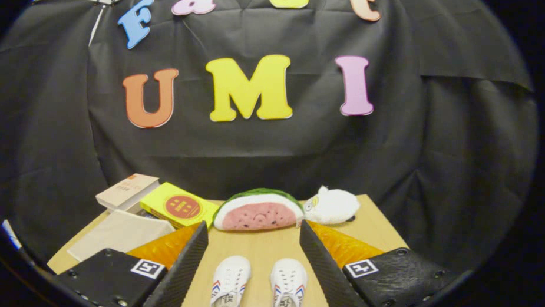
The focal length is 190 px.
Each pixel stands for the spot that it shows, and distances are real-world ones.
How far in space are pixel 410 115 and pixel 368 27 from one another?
0.549m

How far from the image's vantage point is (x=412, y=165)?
2.813 ft

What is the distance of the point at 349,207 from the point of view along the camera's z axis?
56.2cm

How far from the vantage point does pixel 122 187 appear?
1.952ft

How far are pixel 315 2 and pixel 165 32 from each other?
2.483 ft

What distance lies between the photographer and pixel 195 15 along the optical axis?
60.6 centimetres

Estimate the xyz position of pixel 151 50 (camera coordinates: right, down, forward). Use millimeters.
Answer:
(-596, -575, 656)

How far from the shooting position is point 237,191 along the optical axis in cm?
88.0

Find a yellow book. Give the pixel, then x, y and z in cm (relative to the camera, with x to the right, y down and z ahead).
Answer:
[178, 205], at (-32.8, 22.1, 59.5)

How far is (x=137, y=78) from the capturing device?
2.292 ft

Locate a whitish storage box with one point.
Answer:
[120, 234]

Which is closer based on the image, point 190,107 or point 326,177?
point 190,107

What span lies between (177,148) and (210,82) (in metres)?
0.377

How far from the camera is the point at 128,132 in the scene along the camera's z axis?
2.537 ft

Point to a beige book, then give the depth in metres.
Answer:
(126, 191), 0.577 metres

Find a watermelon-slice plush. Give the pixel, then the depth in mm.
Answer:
(258, 211), 573 mm

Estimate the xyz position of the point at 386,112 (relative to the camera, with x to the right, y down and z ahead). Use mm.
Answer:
(551, -210, 774)

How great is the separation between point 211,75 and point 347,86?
59.7 centimetres

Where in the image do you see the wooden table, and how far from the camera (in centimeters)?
(260,247), 51.1 centimeters

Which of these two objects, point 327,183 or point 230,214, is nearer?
point 230,214

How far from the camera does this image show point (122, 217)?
38.0cm

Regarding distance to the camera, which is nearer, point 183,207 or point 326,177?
point 183,207

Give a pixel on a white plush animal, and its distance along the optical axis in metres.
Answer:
(332,205), 0.572 metres
